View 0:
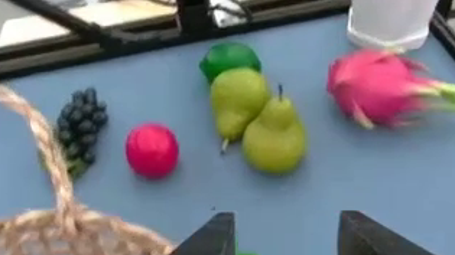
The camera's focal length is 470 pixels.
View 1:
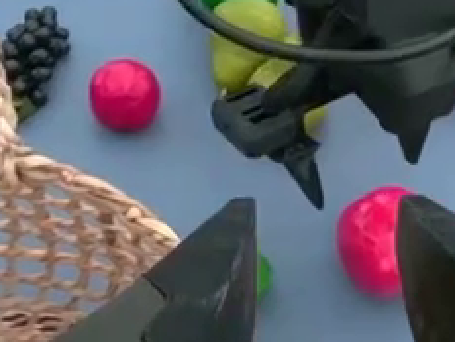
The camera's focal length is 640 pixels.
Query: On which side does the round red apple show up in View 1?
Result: left
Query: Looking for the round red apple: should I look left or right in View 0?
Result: left
